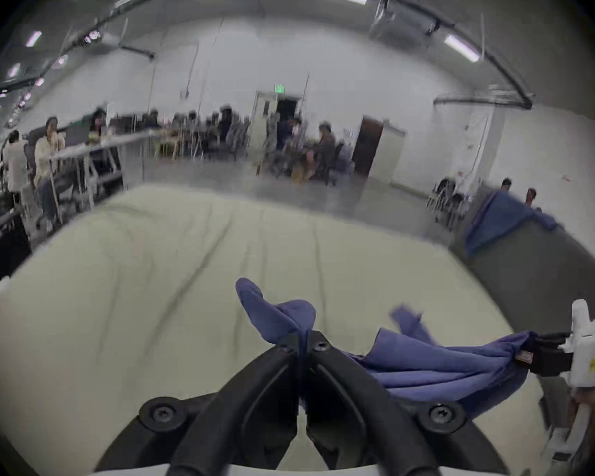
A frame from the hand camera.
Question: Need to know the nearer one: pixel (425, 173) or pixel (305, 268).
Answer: pixel (305, 268)

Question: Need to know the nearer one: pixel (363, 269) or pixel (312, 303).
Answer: pixel (312, 303)

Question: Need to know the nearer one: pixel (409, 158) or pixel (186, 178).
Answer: pixel (186, 178)

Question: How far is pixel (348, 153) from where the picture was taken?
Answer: 19.3 ft

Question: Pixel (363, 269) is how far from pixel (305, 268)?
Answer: 0.7 ft

